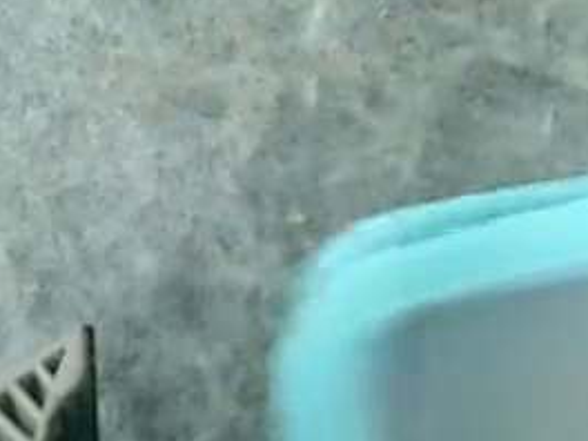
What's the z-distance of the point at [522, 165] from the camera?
About 0.158 m.
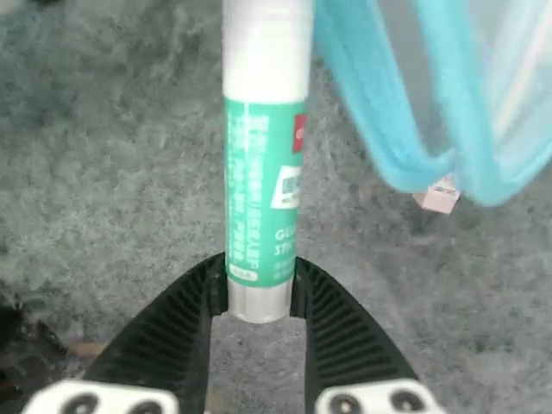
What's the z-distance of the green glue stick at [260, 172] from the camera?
About 0.099 m.
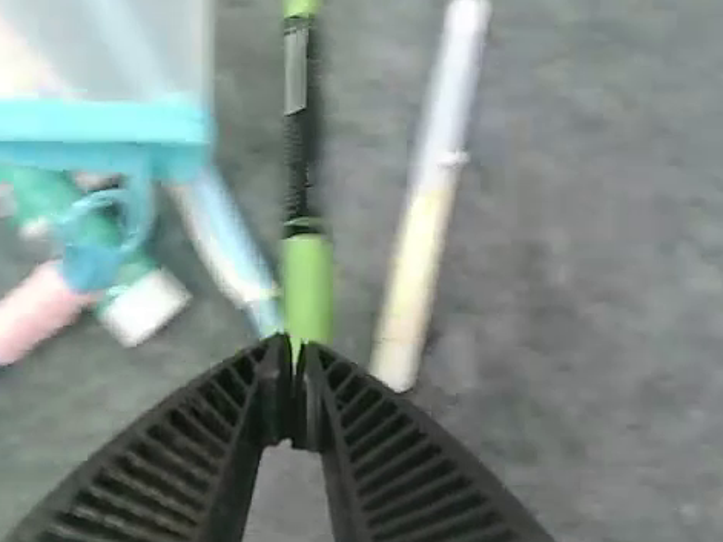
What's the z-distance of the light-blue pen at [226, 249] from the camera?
About 0.204 m.
